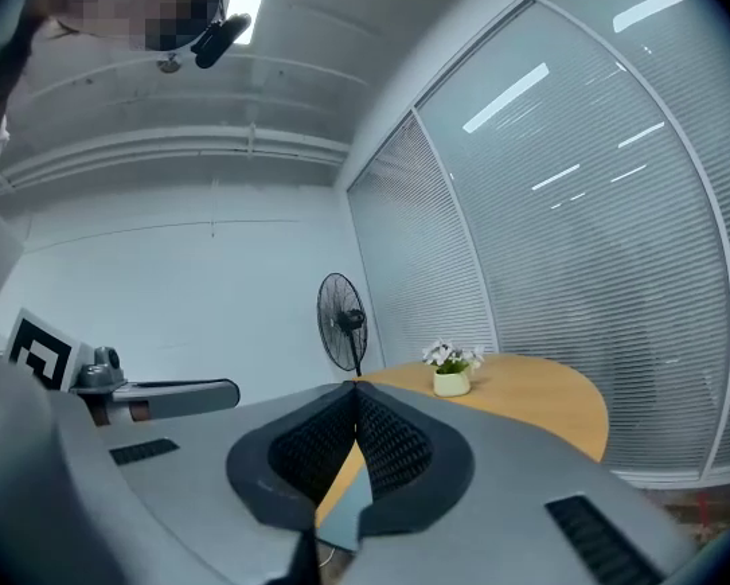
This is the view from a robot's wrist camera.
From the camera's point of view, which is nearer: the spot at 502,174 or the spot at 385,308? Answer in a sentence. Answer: Comparing the spot at 502,174 and the spot at 385,308, the smaller distance from the camera belongs to the spot at 502,174.
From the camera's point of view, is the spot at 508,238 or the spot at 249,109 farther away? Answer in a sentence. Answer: Of the spot at 249,109 and the spot at 508,238, the one sitting further away is the spot at 249,109.
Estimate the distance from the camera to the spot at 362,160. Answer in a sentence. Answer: From the viewpoint of this photo, the spot at 362,160 is 5.6 feet away.
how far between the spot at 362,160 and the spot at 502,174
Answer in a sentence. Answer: As the crow flies, the spot at 362,160 to the spot at 502,174 is 4.4 feet.
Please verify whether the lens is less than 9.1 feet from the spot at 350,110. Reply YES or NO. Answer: YES
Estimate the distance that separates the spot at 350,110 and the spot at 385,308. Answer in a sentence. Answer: The direct distance between the spot at 350,110 and the spot at 385,308 works out to 6.9 feet.
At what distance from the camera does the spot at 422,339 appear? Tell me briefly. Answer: The camera depth at the spot at 422,339 is 4.6 feet.
